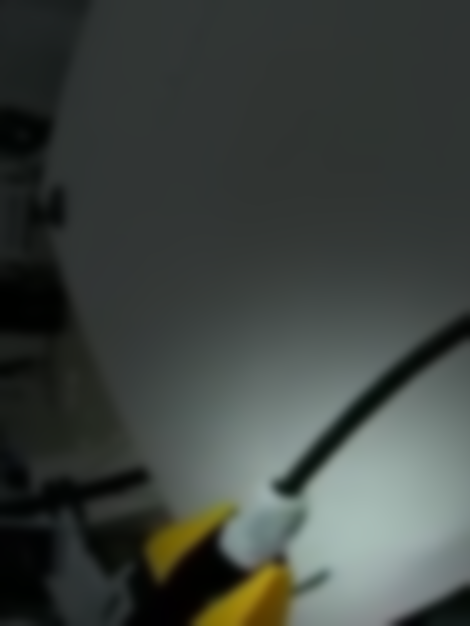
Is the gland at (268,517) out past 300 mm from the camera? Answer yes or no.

No.

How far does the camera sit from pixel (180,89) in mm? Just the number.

496

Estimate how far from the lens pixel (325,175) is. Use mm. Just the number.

328

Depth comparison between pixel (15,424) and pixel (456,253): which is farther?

pixel (15,424)

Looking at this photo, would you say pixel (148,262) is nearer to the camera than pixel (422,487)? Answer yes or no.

No.

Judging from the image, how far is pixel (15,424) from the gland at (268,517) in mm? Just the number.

5488

